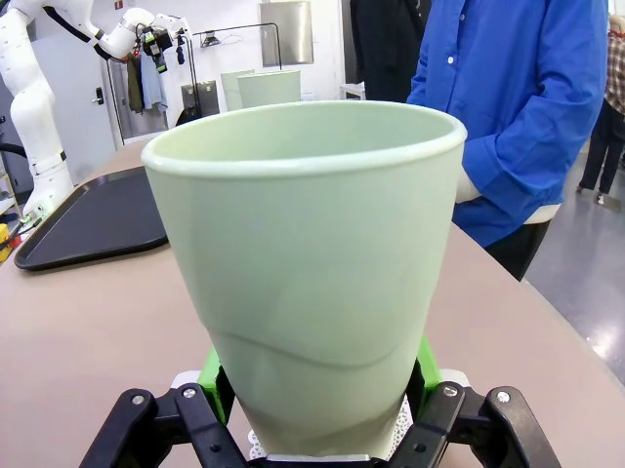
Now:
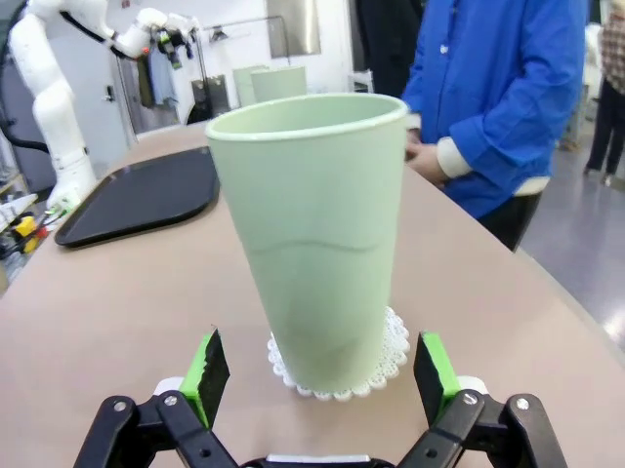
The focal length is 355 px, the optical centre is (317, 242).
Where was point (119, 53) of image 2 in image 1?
[104, 53]
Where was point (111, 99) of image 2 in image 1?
[100, 102]
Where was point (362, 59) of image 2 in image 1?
[355, 71]
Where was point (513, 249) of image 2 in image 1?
[520, 278]
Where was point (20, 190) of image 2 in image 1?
[5, 190]
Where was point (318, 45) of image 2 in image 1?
[311, 54]
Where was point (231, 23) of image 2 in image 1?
[224, 29]
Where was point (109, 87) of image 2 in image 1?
[99, 89]
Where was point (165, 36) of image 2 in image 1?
[151, 36]
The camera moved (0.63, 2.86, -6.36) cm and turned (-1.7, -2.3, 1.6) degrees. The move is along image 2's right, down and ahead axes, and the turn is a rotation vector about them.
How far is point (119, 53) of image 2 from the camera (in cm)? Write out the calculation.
Same point in image 1: (104, 53)
Lens distortion: too large to triangulate
Depth ≈ 93.4 cm
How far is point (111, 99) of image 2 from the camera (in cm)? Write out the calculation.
Same point in image 1: (100, 102)
Lens distortion: too large to triangulate
Depth ≈ 349.7 cm
